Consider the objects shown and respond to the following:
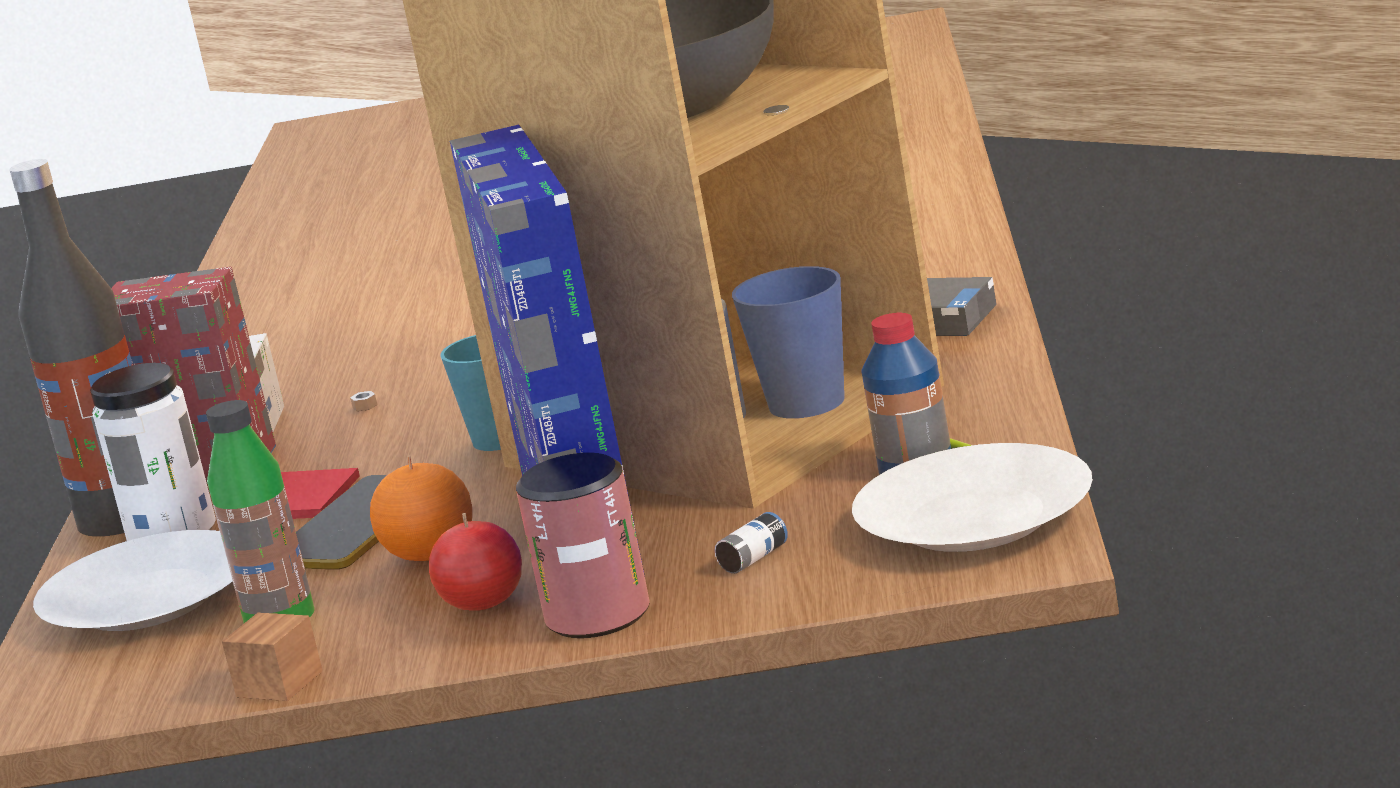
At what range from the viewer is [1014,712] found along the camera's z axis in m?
3.721

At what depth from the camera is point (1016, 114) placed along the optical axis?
6006mm

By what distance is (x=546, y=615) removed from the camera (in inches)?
80.02

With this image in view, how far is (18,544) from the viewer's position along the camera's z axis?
4891mm

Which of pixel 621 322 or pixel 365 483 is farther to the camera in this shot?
pixel 365 483

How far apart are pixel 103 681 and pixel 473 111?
0.500 metres

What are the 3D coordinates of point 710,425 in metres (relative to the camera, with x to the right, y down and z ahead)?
(0.008, 0.023, 2.175)

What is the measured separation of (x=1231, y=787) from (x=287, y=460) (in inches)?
57.03

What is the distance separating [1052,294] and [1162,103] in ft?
2.642

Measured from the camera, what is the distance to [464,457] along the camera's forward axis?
7.820ft

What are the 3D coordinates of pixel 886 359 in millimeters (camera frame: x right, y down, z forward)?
(136, -25, 2151)

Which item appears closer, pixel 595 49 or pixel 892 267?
pixel 595 49

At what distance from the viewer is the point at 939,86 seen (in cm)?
315.8

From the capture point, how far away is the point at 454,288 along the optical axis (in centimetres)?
280.4

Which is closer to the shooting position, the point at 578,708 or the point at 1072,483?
the point at 1072,483

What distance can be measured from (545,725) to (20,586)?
1.193 metres

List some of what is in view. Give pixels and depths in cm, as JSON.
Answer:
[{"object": "bottle", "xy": [254, 517], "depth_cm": 209.5}]

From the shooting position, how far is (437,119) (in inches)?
88.21
